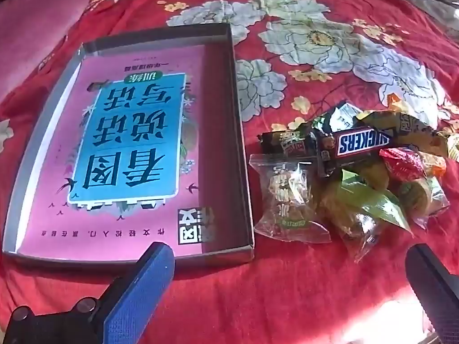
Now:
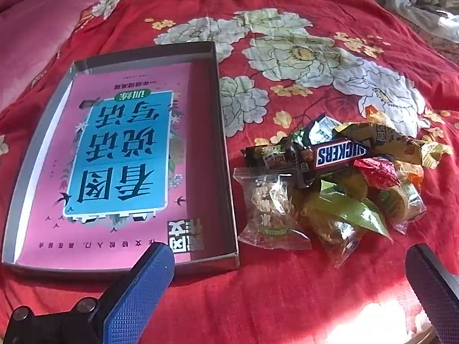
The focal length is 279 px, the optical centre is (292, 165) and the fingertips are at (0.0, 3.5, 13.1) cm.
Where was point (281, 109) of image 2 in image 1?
[299, 95]
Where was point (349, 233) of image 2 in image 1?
[371, 226]
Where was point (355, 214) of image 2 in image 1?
[377, 206]
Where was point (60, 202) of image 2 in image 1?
[65, 188]
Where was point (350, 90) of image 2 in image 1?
[370, 77]
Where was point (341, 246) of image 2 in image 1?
[361, 240]
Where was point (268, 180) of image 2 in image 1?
[287, 168]
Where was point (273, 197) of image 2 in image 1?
[292, 186]
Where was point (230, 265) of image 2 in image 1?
[243, 258]
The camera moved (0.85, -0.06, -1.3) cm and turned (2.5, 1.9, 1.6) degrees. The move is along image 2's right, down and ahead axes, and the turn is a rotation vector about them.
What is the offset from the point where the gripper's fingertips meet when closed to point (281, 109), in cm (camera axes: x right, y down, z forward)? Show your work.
Same point in image 1: (299, 95)
Lens distortion: small
Corrected for the turn = (299, 95) rotated by (-2.5, -1.9, -1.6) degrees = (288, 108)
Disparity in x = 288 - 281 = 7 px, too small to triangulate
Depth by eye: about 31.4 cm
Right of the camera = (x - centre x) * depth / focal length = (281 - 292) * 31.4 / 279 = -1.2 cm
Down from the camera = (y - centre y) * depth / focal length = (109 - 165) * 31.4 / 279 = -6.3 cm
From the fingertips = (right, down, depth) - fingertips = (-1.2, -6.3, 31.4) - (0.0, 3.5, 13.1) = (-1.2, -9.8, 18.3) cm
Between the fingers? no
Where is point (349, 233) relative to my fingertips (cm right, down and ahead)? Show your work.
Same point in image 1: (371, 226)
Lens distortion: small
Corrected for the turn = (371, 226) rotated by (-2.5, -1.9, -1.6) degrees = (364, 236)
Disparity in x = 364 - 349 = 15 px
Pixels from centre = 364 - 292 = 72 px
Depth = (focal length * move right - pixels from centre * move ahead) / disparity = (279 * 0.85 - 72 * (-1.3)) / 15 = (237.15 - (-93.6)) / 15 = 330.75 / 15 = 22.1 cm
Right of the camera: about 4.7 cm
Down from the camera: about 5.6 cm
From the fingertips = (right, down, depth) - fingertips = (4.7, 5.6, 22.1) - (0.0, 3.5, 13.1) = (4.7, 2.1, 9.0) cm
Between the fingers? no
